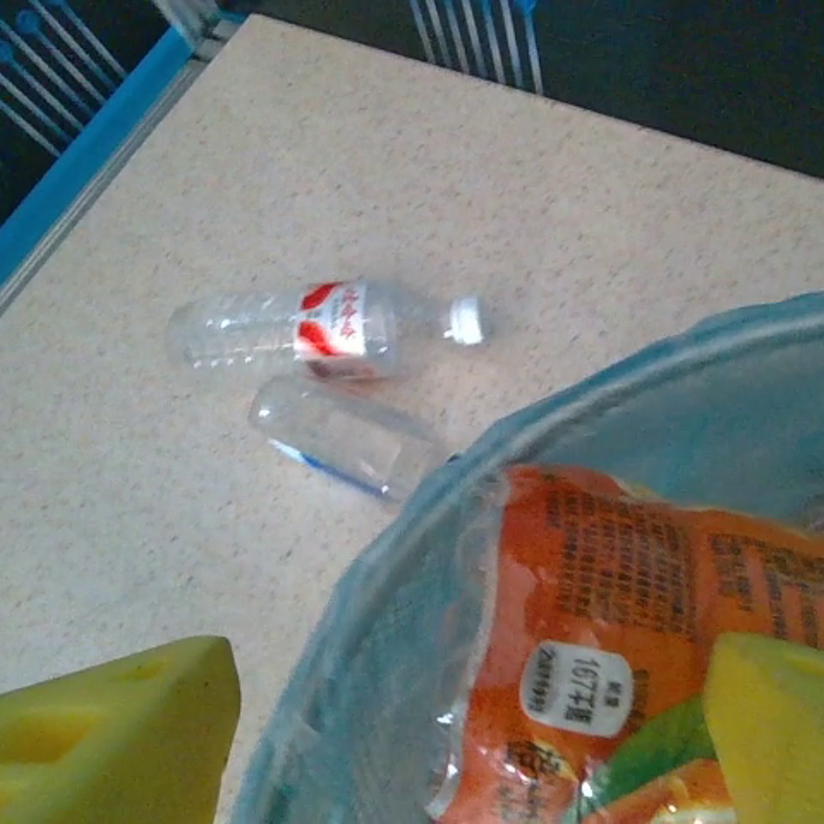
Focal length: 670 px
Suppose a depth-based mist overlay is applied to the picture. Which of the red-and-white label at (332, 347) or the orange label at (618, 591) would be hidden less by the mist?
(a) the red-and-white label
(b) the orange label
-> (b)
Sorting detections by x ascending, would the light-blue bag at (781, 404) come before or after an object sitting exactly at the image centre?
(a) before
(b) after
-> (b)
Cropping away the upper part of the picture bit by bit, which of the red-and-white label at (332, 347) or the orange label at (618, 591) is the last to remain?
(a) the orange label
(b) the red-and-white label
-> (a)
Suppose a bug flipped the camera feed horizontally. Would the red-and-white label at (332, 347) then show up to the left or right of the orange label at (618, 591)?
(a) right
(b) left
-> (a)
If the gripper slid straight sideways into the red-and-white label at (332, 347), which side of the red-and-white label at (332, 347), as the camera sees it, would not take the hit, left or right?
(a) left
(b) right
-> (a)
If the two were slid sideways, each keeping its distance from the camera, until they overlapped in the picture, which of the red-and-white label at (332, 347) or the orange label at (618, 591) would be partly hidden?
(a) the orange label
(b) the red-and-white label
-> (b)
